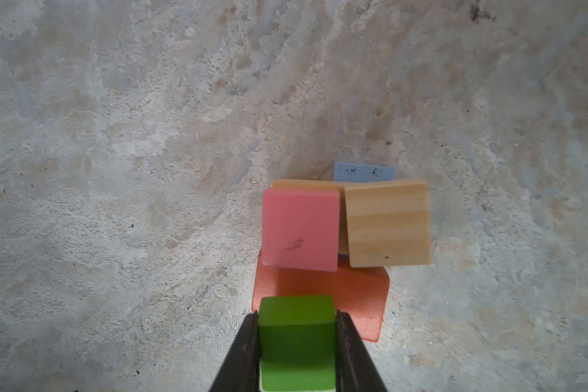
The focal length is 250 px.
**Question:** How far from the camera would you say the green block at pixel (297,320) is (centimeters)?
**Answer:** About 9.3 cm.

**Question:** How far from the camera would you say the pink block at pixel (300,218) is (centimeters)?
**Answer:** About 9.9 cm.

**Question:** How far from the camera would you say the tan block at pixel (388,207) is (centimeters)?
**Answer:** About 9.5 cm.

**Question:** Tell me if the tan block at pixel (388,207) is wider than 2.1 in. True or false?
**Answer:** false

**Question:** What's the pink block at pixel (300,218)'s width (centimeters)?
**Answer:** About 3.0 cm, judging by the image.

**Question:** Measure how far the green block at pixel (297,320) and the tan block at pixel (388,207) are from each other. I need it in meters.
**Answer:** Roughly 0.051 m in a straight line.

